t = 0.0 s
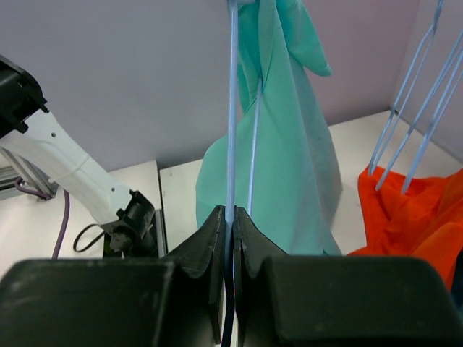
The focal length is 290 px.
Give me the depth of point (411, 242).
around 497 mm
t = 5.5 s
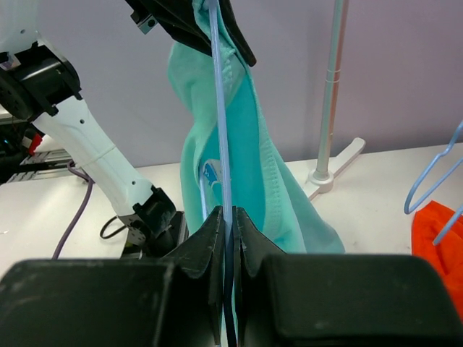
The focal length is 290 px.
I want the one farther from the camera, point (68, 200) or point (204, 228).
point (68, 200)
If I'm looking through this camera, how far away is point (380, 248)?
around 520 mm
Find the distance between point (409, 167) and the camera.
around 677 mm
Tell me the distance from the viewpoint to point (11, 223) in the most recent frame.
around 705 mm
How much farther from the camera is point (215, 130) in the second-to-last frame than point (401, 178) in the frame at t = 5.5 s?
139 mm
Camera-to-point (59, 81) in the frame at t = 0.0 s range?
around 607 mm
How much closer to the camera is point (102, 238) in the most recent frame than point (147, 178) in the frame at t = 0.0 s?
126 mm
